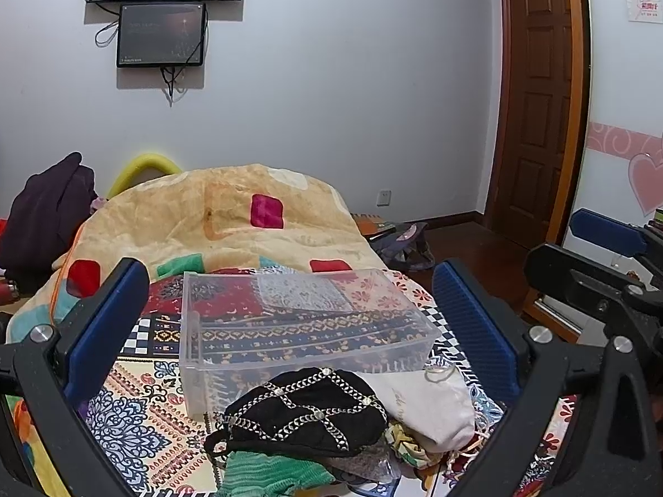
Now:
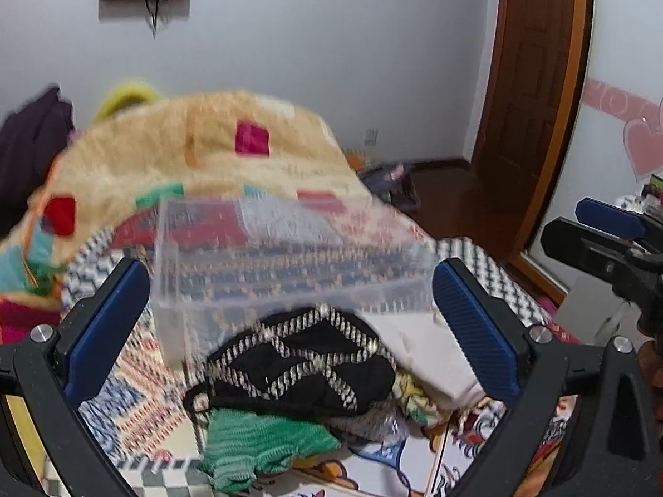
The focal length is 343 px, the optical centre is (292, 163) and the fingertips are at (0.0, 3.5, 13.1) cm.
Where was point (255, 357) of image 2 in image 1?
[266, 409]
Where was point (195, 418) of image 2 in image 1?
[214, 460]
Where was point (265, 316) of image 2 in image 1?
[277, 376]
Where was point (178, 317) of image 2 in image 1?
[201, 377]
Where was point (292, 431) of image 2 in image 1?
[295, 468]
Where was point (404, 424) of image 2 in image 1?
[397, 466]
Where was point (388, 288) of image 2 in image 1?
[390, 350]
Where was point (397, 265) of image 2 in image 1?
[399, 329]
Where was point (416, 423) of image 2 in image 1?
[408, 465]
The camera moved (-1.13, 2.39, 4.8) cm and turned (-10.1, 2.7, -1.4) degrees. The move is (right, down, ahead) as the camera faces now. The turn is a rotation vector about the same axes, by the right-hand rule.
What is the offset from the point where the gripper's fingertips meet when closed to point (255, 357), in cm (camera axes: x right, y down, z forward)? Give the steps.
Match in image 1: (266, 409)
Lens distortion: too large to triangulate
Depth ≈ 18.9 cm
Right of the camera ≈ -2.3 cm
Down from the camera ≈ 12.1 cm
From the fingertips = (right, down, depth) - fingertips = (-2.3, 12.1, 18.9) - (0.0, 3.5, 13.1) = (-2.3, 8.6, 5.8) cm
Between the fingers? no
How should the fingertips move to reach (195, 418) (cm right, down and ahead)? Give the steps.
Match in image 1: (214, 460)
Lens distortion: too large to triangulate
Depth ≈ 19.5 cm
Right of the camera ≈ -7.2 cm
Down from the camera ≈ 19.0 cm
From the fingertips = (right, down, depth) - fingertips = (-7.2, 19.0, 19.5) - (0.0, 3.5, 13.1) = (-7.2, 15.5, 6.4) cm
Between the fingers? no
